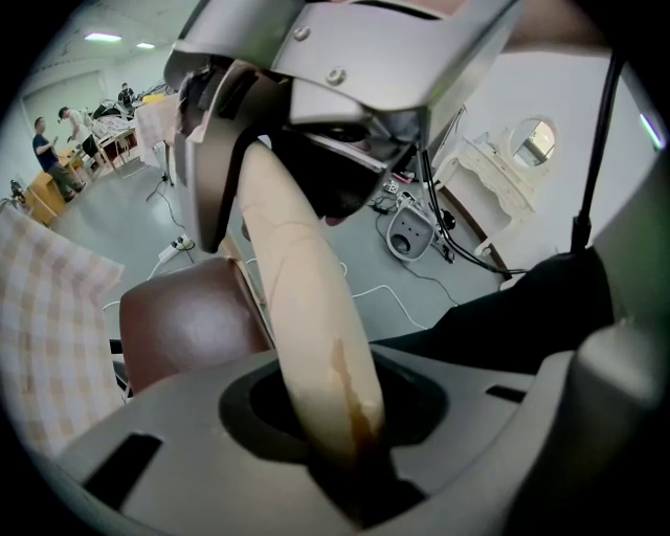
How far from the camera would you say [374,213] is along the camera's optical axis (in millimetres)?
1130

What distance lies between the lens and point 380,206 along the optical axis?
1.17 metres

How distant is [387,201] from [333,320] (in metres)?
1.37

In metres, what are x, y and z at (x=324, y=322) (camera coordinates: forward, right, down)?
(0.061, -0.003, 0.022)

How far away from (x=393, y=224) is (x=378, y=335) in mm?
740

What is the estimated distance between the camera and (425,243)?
1010mm

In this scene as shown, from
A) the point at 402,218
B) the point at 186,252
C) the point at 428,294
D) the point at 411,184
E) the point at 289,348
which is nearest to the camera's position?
the point at 289,348

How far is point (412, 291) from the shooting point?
90.8cm

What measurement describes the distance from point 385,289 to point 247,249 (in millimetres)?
789

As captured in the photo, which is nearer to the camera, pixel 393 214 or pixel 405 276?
pixel 405 276

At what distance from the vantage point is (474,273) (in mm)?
1152

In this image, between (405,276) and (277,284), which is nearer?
(277,284)

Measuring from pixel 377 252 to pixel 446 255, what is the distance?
655 mm

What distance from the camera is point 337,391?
0.176 feet

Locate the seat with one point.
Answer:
(187,320)

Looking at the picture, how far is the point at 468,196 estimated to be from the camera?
4.733 feet

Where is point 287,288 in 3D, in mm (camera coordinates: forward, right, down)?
(66, -19, 9)

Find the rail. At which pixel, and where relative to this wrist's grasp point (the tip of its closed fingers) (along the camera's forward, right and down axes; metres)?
[303, 304], offset (-0.047, -0.020, -0.038)

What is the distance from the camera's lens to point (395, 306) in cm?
83.8
